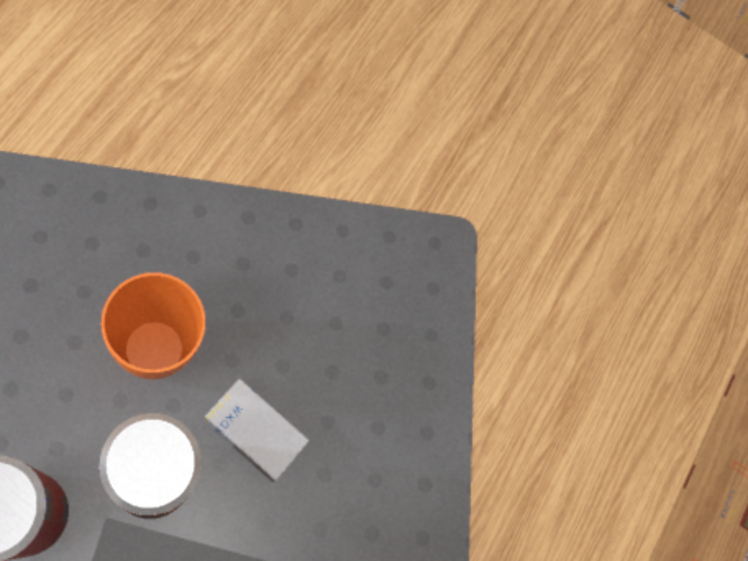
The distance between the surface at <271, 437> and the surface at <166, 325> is 10.8 cm.
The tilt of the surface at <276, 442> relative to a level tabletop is 0 deg.
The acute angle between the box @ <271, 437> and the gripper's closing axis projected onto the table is 40 deg.
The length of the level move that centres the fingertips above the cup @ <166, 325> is 15.0 cm.
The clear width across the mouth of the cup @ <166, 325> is 5.9 cm.
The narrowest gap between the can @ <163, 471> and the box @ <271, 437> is 2.4 cm.
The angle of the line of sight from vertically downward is 21 deg.
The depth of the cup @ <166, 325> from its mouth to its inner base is 8.3 cm.
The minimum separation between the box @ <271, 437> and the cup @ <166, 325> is 3.4 cm.
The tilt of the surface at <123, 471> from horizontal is 0 deg.
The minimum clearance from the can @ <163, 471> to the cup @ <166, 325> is 3.0 cm.
